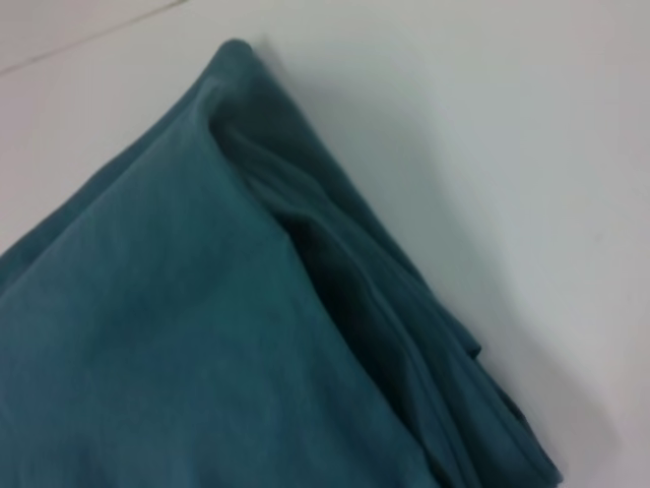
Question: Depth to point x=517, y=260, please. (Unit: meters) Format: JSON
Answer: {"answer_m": 0.24}

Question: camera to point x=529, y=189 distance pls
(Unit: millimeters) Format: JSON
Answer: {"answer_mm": 242}

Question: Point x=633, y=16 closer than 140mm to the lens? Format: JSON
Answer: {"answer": false}

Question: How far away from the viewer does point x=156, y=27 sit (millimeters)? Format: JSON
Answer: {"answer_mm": 353}

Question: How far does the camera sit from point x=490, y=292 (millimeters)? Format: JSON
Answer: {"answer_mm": 239}

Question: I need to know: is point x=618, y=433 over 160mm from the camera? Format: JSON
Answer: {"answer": true}

